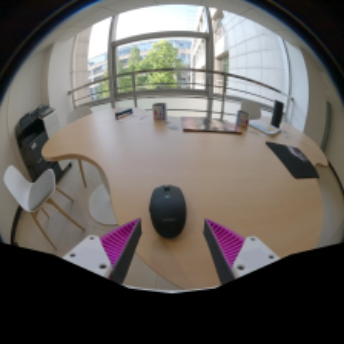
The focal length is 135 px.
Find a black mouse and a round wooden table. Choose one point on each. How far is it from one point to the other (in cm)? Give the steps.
Black mouse: at (168, 209), depth ≈ 21.2 cm
Round wooden table: at (184, 162), depth ≈ 37.2 cm
Offset across the image ≈ 9.8 cm
Depth offset = 37.2 − 21.2 = 16.0 cm
Straight-line distance = √(offset across the image² + depth offset²) = √(9.8² + 16.0²) = 18.8 cm
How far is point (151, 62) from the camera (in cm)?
143.0
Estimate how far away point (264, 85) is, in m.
1.322
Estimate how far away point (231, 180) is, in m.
0.311
